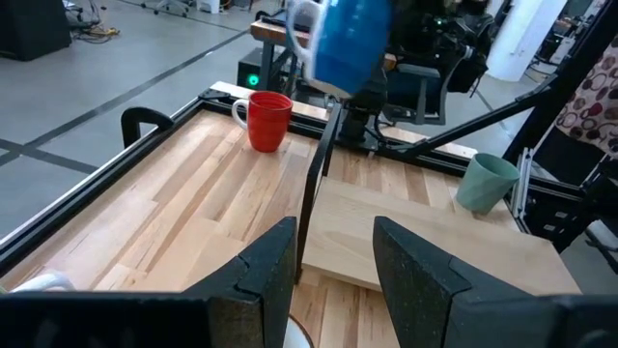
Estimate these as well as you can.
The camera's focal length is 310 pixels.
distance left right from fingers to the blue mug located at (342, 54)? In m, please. 0.023 m to the right.
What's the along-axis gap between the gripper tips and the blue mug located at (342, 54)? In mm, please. Roughly 265 mm ahead of the tips.
